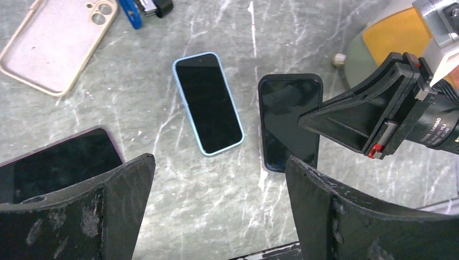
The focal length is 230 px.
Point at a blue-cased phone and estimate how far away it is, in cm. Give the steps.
Pixel: (201, 81)
Endpoints: (192, 55), (224, 150)
Apparent span = sqrt((224 - 192)^2 + (150 - 55)^2) = 100 px
Actual span: about 15.2 cm
Depth = focal length * actual span / apparent span = 230 * 15.2 / 100 = 35.0 cm
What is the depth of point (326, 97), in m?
0.462
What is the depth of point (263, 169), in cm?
40.4
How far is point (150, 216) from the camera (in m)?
0.333
